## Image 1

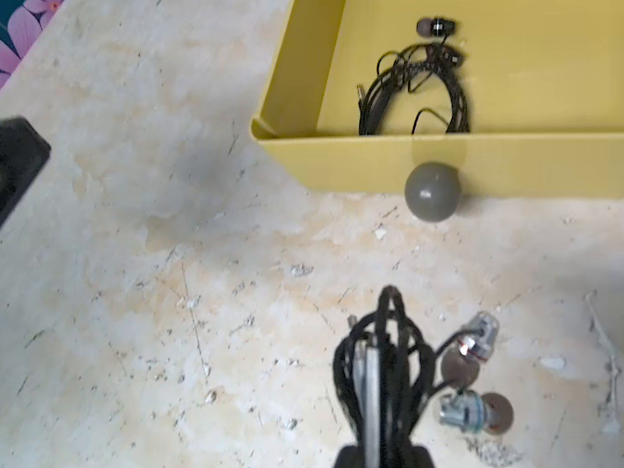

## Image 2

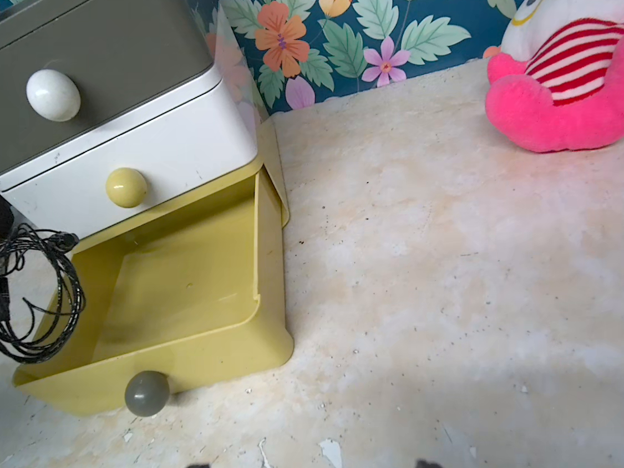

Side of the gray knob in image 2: left.
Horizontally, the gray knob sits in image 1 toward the right.
